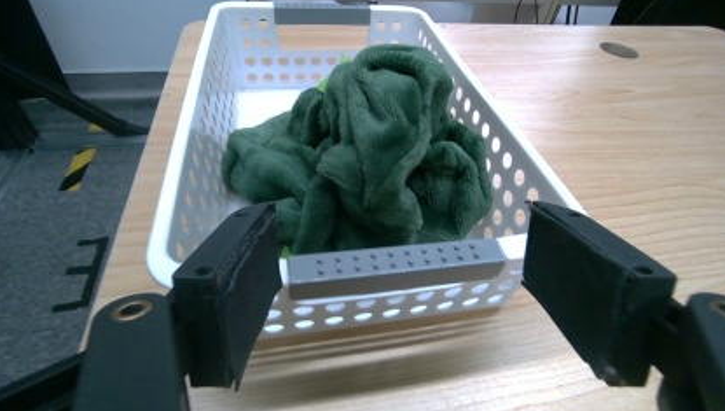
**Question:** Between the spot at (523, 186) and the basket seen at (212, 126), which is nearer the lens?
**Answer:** spot at (523, 186)

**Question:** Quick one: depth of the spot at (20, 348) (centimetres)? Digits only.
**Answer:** 73.4

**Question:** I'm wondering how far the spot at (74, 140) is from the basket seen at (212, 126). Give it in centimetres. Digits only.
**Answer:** 120.9

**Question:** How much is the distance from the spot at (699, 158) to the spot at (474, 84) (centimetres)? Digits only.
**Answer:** 25.4

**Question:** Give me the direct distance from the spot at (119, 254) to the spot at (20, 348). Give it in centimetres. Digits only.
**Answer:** 77.8

